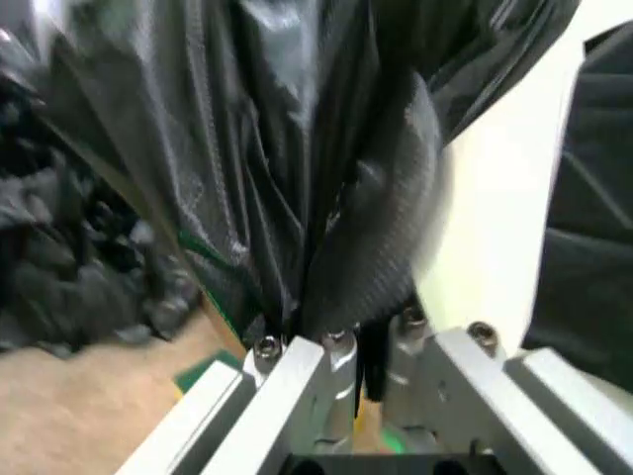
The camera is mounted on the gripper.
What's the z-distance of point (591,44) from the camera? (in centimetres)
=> 34.8
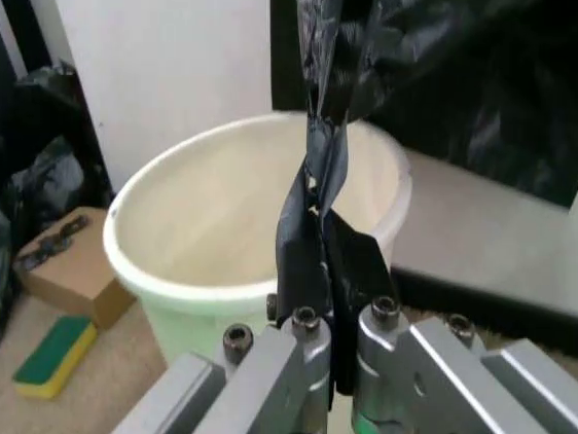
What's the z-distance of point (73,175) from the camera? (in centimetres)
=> 81.6
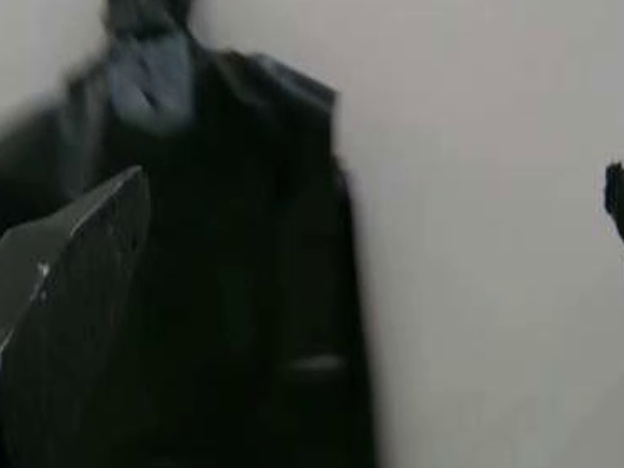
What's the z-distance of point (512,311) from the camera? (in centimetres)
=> 46.5
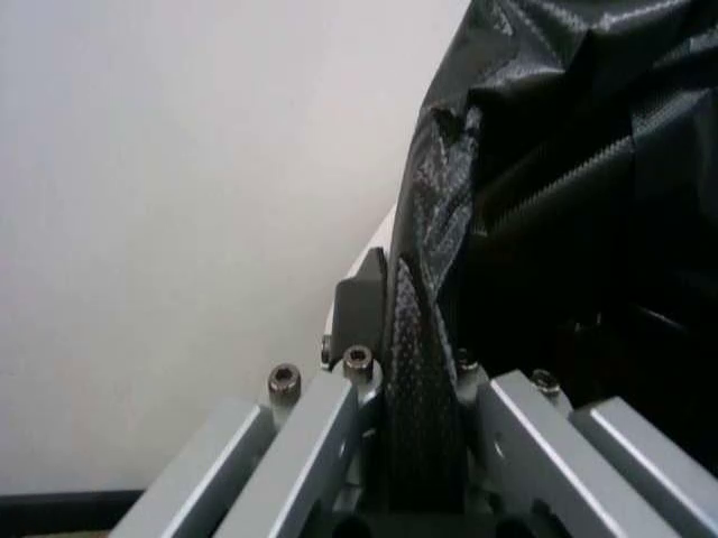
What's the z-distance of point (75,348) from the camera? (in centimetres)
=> 40.6
